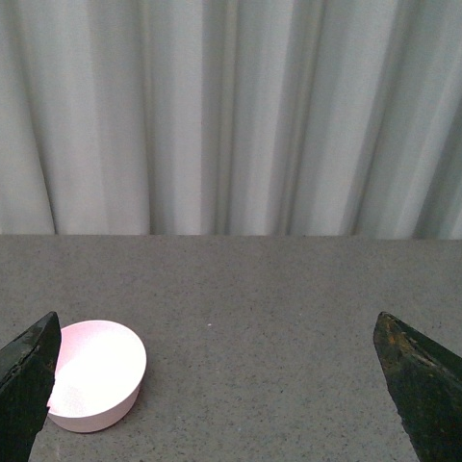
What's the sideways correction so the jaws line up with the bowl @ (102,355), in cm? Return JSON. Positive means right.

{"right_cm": -9.8}

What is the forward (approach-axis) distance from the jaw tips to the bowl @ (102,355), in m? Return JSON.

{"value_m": 0.240}

